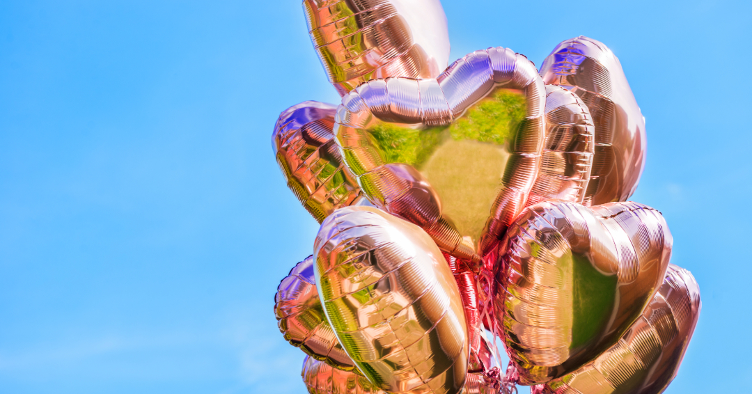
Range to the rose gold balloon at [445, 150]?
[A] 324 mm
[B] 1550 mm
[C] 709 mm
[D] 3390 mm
[B] 1550 mm
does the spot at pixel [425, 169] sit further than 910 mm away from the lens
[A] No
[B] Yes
[B] Yes
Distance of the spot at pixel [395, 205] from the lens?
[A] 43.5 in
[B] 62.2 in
[B] 62.2 in
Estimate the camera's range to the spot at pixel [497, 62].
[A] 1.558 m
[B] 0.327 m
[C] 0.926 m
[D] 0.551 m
[A] 1.558 m
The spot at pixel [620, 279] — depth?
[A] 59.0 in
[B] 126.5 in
[A] 59.0 in
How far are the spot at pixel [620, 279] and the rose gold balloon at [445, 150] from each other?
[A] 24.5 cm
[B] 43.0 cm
[B] 43.0 cm
